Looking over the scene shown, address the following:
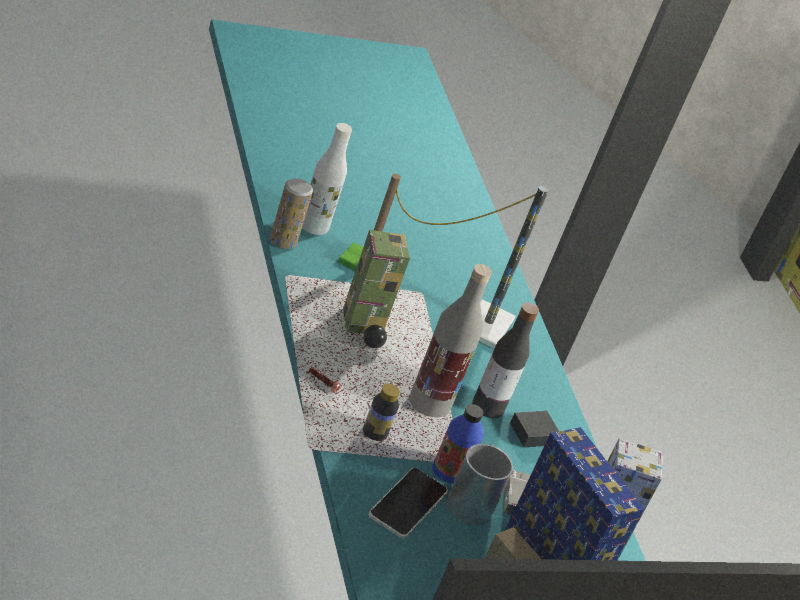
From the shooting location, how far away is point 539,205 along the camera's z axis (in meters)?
2.782

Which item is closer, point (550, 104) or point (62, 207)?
point (62, 207)

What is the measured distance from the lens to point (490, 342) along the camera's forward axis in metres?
2.912

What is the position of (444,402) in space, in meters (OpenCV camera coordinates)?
(0.076, 0.176, 2.704)

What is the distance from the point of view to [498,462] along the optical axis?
8.369 ft

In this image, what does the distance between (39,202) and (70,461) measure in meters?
0.986

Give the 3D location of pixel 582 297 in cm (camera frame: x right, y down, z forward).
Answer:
(48.7, -0.7, 419.8)

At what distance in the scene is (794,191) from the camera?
16.040 feet

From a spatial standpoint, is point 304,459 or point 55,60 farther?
point 55,60

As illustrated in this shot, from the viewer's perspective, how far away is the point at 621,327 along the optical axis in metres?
4.672

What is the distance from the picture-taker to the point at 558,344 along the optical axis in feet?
14.096

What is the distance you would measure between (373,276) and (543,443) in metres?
0.416

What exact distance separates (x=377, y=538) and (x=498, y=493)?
0.209m

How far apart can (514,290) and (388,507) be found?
0.711m

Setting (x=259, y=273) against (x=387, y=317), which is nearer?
(x=387, y=317)

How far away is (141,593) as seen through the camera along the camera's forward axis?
3407mm

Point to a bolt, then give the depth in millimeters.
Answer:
(325, 379), 2699 millimeters

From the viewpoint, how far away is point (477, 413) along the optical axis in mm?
2543
